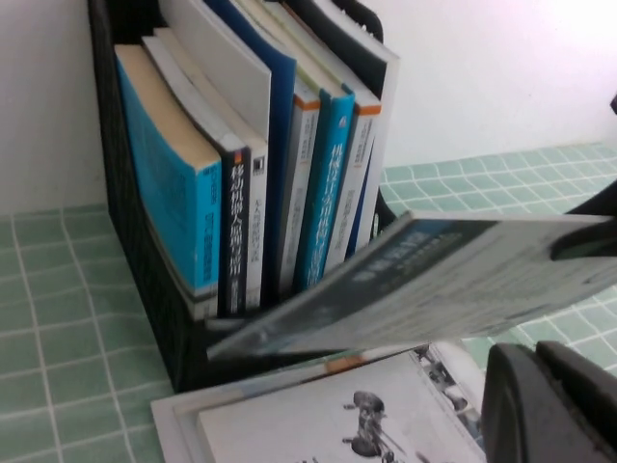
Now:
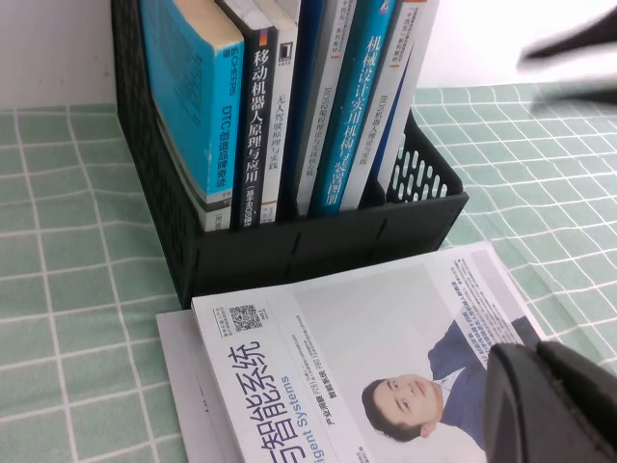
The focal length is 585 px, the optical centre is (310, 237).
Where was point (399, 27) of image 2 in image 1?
[358, 136]
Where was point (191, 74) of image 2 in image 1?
[176, 187]
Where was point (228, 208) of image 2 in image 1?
[214, 298]
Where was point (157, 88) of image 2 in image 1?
[146, 193]
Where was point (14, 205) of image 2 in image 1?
[14, 305]
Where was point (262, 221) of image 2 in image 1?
[248, 307]
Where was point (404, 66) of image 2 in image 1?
[366, 164]
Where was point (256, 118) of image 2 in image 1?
[236, 220]
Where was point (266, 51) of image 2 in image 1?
[241, 166]
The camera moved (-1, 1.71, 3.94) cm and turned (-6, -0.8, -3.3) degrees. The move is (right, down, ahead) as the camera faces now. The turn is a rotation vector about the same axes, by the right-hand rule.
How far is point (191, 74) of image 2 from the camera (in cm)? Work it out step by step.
Same point in image 1: (176, 187)
Lens distortion: small
Without the rotation = (176, 187) rotated by (6, 0.8, 3.3) degrees = (188, 117)
Disparity in y = 117 - 74 = 43 px
Pixels from centre = 117 - 237 = -120 px
Depth = (focal length * move down - pixels from centre * move ahead) / disparity = (585 * 1.71 - (-120) * 3.94) / 43 = (1000.35 - (-472.8)) / 43 = 1473.15 / 43 = 34.3 cm
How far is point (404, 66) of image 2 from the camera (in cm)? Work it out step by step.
Same point in image 1: (366, 164)
Lens distortion: small
Without the rotation = (366, 164) rotated by (6, 0.8, 3.3) degrees = (381, 104)
Disparity in y = 104 - 66 = 38 px
Pixels from centre = 104 - 237 = -133 px
Depth = (focal length * move down - pixels from centre * move ahead) / disparity = (585 * 1.71 - (-133) * 3.94) / 38 = (1000.35 - (-524.02)) / 38 = 1524.37 / 38 = 40.1 cm
